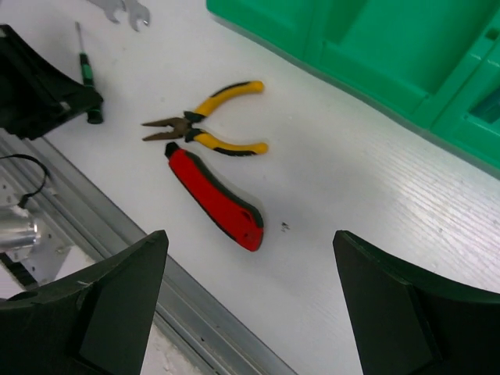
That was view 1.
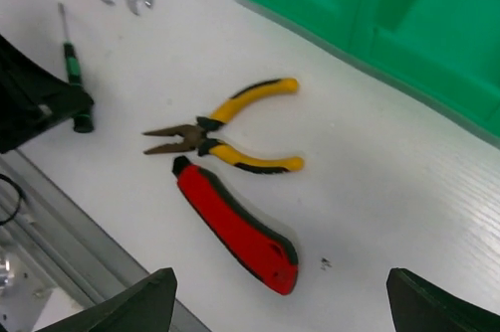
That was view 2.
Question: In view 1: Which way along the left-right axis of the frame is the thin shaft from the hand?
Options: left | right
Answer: left

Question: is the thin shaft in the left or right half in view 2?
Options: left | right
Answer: left

